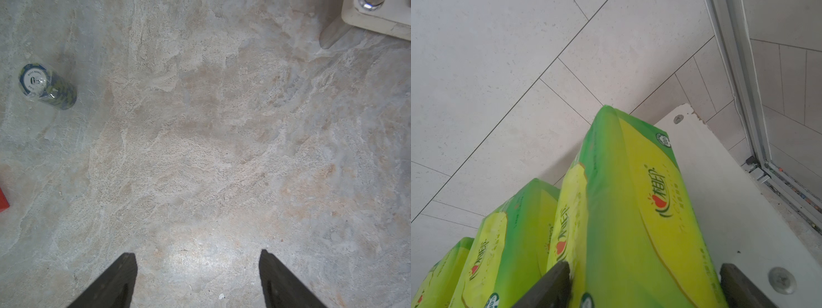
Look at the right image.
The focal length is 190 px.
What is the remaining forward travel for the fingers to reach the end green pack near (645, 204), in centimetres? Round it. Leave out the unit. 1
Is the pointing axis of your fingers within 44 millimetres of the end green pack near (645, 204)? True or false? true
